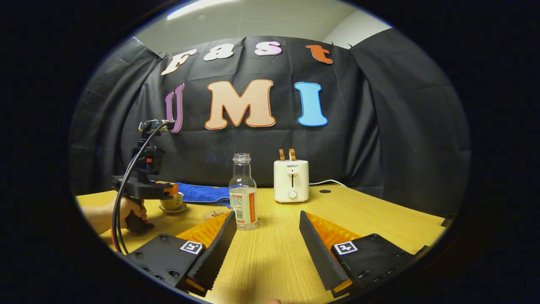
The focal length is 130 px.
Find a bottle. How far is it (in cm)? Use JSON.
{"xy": [242, 186], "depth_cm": 27.4}
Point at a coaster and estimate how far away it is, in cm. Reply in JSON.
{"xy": [184, 205], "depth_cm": 33.6}
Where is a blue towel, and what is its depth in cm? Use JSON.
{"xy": [203, 194], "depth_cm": 44.9}
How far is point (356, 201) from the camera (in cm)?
39.9
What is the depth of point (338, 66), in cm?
67.3
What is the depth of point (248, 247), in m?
0.203
